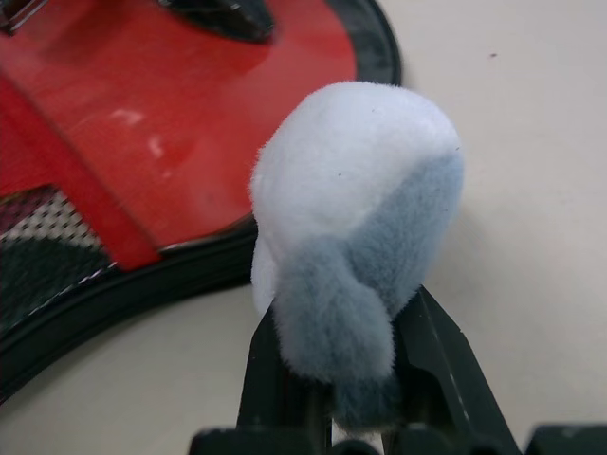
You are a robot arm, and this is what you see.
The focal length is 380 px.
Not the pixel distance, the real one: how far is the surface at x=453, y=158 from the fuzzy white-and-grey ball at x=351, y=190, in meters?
0.026m
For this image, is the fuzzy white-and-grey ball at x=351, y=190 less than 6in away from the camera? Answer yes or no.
yes
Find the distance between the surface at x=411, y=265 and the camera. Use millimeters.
67mm
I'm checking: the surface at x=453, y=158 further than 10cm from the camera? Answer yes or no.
no
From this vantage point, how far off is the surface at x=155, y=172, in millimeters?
141mm
